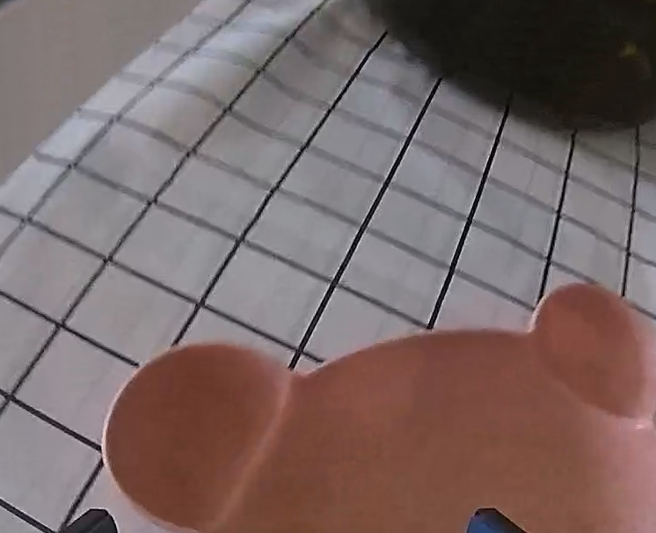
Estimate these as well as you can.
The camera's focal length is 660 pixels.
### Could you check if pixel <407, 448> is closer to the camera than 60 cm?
Yep.

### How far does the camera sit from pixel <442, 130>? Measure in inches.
15.1 in.

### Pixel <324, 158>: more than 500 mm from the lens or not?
Nope.

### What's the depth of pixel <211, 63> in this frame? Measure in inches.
14.7 in.

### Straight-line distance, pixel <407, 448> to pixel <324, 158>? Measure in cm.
16.5 cm.

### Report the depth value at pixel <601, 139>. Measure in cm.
41.6 cm.

